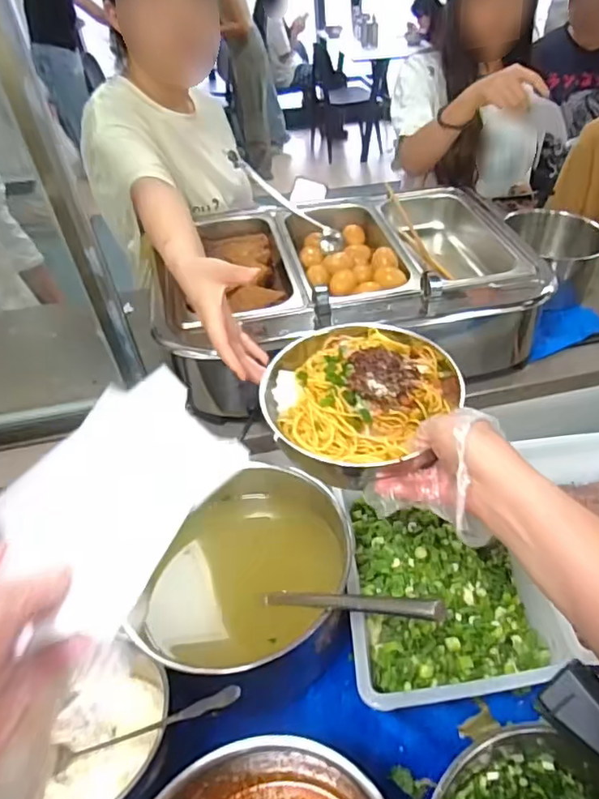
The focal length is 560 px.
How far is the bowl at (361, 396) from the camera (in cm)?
49.6
